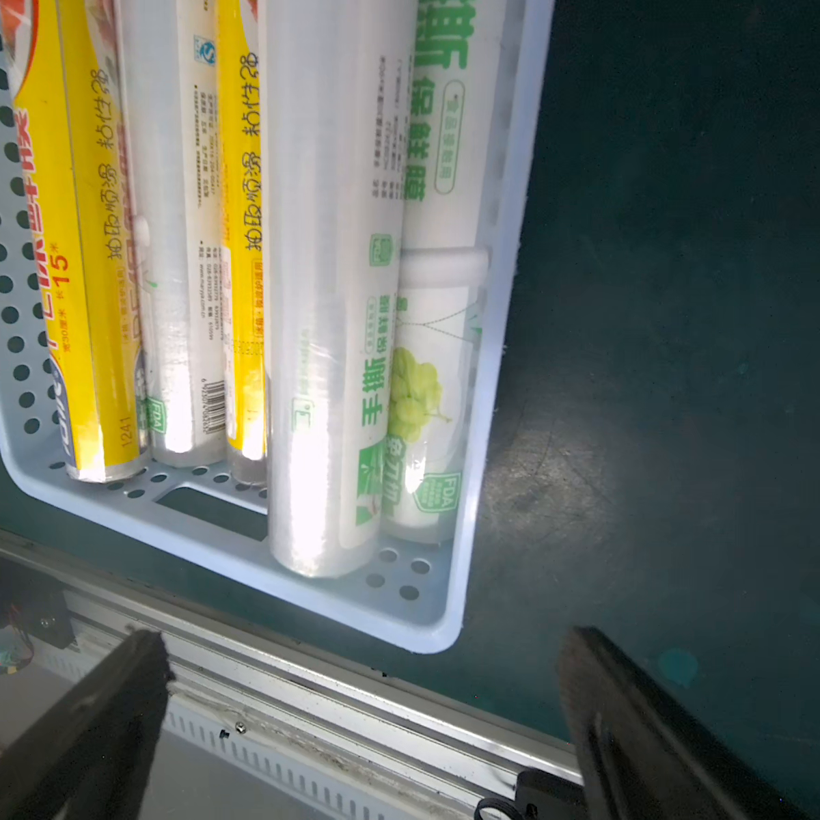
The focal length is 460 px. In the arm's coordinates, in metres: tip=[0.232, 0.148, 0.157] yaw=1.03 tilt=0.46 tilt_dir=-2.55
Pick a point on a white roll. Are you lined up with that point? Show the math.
White roll: pixel (337, 46)
Where the gripper would land: (446, 515)
Offset right in the picture ≈ -0.035 m
Offset up in the picture ≈ 0.128 m
Picture right, in the arm's axes = (cos(yaw), sin(yaw)) = (cos(1.03), sin(1.03)) = (0.515, 0.857)
Picture up, in the arm's axes = (-sin(yaw), cos(yaw)) = (-0.857, 0.515)
Move = offset right * picture right + offset up * picture up = -0.035 * (0.515, 0.857) + 0.128 * (-0.857, 0.515) = (-0.128, 0.036) m
Goal = tip + move = (0.232, 0.148) + (-0.128, 0.036) = (0.104, 0.184) m
Length of the move = sqrt((-0.128)^2 + 0.036^2) = 0.133 m
Lined up (within 0.02 m)? 0.133 >= 0.02, so no
